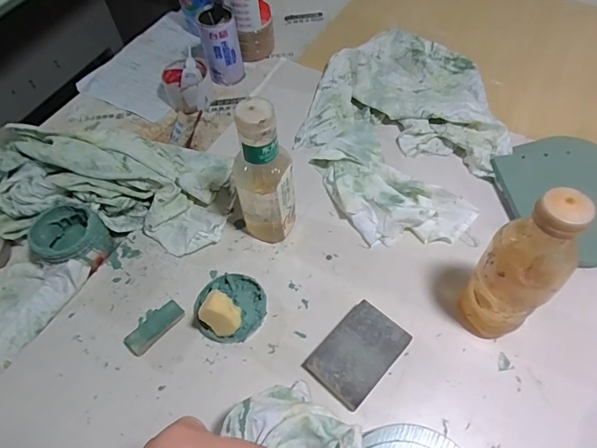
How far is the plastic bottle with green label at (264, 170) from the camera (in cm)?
47.6
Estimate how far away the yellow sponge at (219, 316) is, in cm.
45.7
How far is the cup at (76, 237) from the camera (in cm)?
52.4
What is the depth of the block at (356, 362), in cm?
45.2
